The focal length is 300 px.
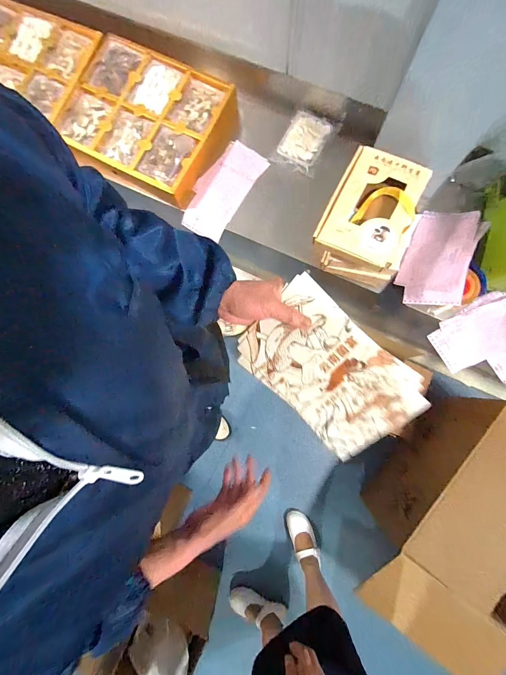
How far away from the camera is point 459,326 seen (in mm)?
862

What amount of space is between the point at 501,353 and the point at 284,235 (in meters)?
0.692

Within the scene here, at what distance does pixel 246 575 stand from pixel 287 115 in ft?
5.413

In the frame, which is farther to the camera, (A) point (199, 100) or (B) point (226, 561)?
(B) point (226, 561)

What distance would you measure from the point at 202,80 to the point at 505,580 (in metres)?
1.596

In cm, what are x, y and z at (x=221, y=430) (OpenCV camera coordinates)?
(-12.8, 38.0, 116.1)

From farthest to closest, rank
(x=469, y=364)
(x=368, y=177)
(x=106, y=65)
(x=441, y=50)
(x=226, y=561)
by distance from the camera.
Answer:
(x=226, y=561), (x=106, y=65), (x=469, y=364), (x=368, y=177), (x=441, y=50)

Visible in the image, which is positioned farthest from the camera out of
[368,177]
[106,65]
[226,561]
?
[226,561]

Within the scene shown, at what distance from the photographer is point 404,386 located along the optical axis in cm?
34.3

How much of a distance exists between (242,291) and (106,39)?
114.7 centimetres

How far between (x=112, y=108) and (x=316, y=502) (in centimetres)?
151.2

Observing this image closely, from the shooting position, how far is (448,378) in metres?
1.191

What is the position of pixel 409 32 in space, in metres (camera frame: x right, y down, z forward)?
(0.385, -0.753, 0.808)

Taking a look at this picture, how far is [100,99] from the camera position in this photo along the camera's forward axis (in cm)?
95.8

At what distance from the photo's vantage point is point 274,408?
1.220 metres

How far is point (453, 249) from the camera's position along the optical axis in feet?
2.808

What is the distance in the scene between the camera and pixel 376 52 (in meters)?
0.871

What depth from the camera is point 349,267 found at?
81.4cm

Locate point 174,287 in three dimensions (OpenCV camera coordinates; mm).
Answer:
(-91, -56, 343)

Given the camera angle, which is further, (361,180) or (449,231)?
(449,231)

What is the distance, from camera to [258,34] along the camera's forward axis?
945mm

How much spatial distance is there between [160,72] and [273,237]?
1.975 feet

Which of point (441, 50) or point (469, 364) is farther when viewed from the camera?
point (469, 364)
